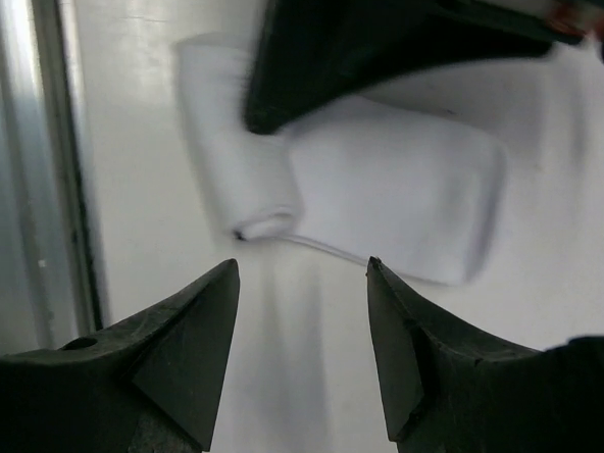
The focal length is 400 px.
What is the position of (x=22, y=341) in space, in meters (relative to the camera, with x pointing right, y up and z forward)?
(-0.137, -0.056, 0.200)

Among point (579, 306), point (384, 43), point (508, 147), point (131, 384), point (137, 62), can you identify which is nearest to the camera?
point (131, 384)

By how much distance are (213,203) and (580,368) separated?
0.183 m

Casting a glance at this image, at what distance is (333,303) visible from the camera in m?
0.217

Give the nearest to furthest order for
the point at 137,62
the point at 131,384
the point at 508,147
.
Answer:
1. the point at 131,384
2. the point at 137,62
3. the point at 508,147

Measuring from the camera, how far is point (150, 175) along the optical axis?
196 mm

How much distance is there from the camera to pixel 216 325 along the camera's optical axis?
0.118 metres

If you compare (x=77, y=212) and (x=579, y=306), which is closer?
(x=77, y=212)

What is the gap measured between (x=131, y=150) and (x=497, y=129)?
0.623 ft

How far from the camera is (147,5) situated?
0.184 m

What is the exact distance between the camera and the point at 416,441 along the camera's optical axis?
0.076 metres

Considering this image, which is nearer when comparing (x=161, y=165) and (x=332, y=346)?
(x=161, y=165)

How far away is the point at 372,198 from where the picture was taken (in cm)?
21.1

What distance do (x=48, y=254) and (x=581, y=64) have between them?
295mm

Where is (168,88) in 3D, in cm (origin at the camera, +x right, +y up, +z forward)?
(-6.3, 6.6, 19.1)

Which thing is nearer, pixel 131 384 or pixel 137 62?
pixel 131 384

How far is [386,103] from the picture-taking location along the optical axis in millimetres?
204

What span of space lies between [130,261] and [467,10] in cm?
17.9

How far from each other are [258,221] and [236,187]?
0.063ft

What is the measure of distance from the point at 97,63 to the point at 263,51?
0.094 metres

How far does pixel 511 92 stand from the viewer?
0.211 m

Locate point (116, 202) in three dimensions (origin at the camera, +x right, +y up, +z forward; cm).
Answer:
(-9.0, 1.2, 19.6)

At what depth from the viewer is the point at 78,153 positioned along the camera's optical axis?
7.55 inches
